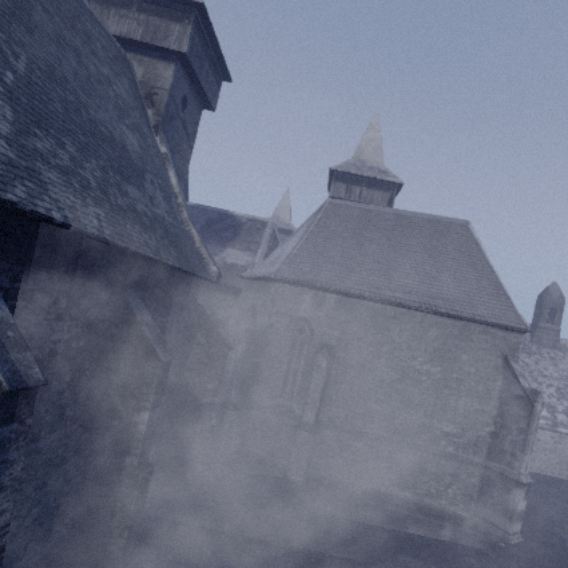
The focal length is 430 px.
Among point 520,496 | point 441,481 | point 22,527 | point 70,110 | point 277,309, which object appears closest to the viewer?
point 22,527

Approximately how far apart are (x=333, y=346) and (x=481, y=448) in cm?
670

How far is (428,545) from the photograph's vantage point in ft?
42.3

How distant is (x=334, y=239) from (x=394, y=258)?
9.37ft

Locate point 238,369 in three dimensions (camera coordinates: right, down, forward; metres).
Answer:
(-1.72, 3.40, 16.86)

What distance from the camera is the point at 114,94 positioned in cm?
1206

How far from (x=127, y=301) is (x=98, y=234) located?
255 cm

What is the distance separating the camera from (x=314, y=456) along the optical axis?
54.0 feet

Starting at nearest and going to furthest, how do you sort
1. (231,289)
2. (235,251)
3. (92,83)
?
(92,83) → (231,289) → (235,251)

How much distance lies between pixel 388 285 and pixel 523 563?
10683mm

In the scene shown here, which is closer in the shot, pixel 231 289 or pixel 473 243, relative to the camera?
pixel 473 243

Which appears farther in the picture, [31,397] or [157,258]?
[157,258]

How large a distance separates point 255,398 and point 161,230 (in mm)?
8940

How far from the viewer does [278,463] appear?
16.8 m

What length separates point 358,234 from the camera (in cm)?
1931

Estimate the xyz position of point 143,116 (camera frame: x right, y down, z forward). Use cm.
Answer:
(-426, -512, 1413)

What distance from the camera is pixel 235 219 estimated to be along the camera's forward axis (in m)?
26.8

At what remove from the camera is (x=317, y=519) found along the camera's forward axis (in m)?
13.5

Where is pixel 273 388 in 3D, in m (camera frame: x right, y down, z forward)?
(-0.38, 4.34, 17.54)

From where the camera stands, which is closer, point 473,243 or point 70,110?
point 70,110

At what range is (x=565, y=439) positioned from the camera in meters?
24.6

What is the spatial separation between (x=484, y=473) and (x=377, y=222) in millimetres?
11407

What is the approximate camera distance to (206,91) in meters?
16.9
